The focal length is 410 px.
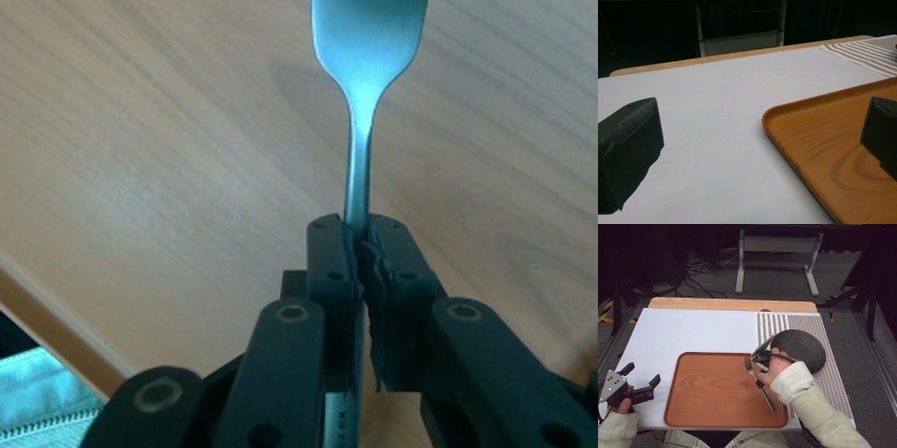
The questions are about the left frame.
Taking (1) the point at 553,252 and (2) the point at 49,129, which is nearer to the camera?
(1) the point at 553,252

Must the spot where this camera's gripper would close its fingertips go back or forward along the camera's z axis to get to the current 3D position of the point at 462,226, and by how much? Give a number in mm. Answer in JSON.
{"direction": "forward", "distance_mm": 27}

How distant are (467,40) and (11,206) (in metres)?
0.196

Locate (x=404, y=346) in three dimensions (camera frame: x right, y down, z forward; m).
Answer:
(0.020, 0.023, 0.077)

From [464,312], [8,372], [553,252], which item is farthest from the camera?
[8,372]

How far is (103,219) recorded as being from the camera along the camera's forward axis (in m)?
0.173

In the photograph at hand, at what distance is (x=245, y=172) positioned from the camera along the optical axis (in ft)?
0.511

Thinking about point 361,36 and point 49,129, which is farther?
point 49,129

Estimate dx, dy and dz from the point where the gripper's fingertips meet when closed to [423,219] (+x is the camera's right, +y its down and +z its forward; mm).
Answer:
(30, -8, 30)

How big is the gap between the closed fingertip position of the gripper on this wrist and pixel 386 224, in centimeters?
1.9

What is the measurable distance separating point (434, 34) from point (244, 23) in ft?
0.222

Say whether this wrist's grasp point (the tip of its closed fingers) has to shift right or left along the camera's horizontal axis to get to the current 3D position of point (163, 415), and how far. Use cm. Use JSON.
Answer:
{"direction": "left", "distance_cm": 3.1}

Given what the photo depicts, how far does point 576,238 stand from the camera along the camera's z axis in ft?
0.429

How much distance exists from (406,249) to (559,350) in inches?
3.69

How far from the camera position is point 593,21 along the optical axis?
12.1cm

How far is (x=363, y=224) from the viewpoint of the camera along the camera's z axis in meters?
0.095

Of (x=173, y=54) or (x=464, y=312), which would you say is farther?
(x=173, y=54)

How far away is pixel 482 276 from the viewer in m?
0.140

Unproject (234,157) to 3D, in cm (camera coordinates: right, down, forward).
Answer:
(-2.4, -2.5, 15.6)

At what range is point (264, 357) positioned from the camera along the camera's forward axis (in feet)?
0.198

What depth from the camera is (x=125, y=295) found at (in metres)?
0.176

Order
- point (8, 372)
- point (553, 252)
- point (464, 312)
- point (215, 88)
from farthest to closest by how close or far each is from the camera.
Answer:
point (8, 372), point (215, 88), point (553, 252), point (464, 312)

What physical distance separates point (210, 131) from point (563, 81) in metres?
0.123

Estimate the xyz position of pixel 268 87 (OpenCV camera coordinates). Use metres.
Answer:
(-0.011, -0.050, 0.149)

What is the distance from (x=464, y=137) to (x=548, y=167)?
29 millimetres

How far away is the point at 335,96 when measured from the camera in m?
0.144

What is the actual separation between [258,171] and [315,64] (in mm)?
43
